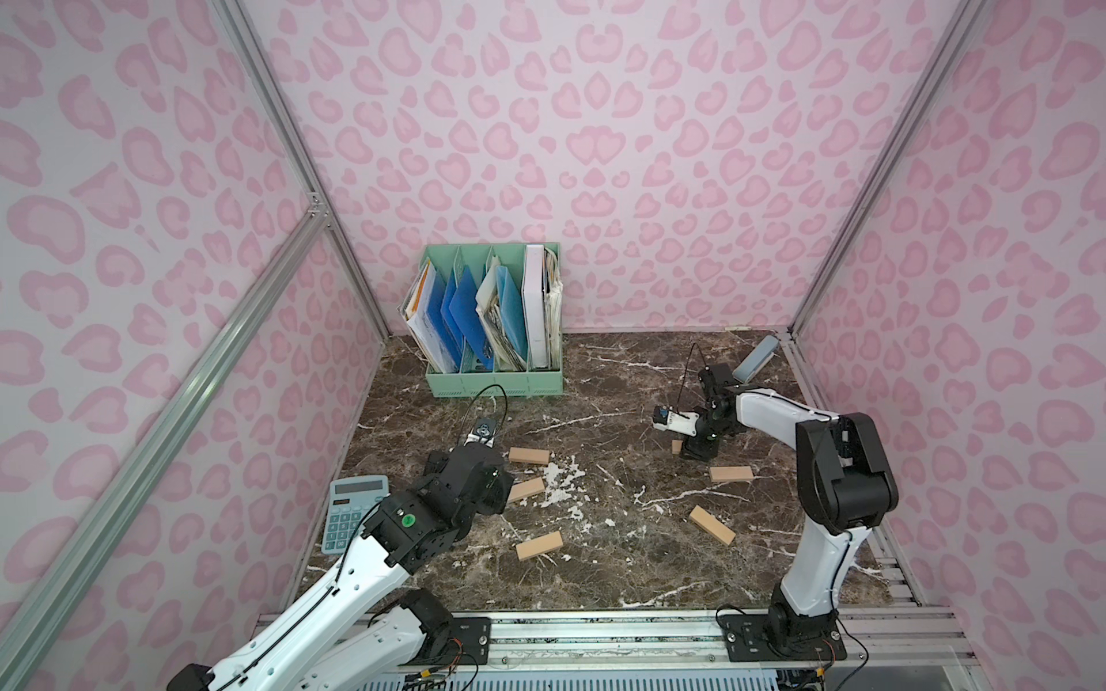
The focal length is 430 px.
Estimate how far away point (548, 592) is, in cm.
80.6
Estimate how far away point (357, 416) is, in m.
1.106
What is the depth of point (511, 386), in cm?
106.5
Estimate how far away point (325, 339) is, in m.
1.002
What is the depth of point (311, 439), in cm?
94.7
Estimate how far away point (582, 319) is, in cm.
125.2
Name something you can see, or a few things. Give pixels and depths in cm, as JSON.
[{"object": "wooden block", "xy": [533, 456], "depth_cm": 98.6}, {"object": "green file organizer", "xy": [480, 319], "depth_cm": 97.3}, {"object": "teal calculator", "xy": [345, 494], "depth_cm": 90.3}, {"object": "white folder in organizer", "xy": [534, 302], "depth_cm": 96.1}, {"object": "wooden block", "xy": [552, 542], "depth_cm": 85.8}, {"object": "blue folders in organizer", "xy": [457, 318], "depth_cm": 100.8}]
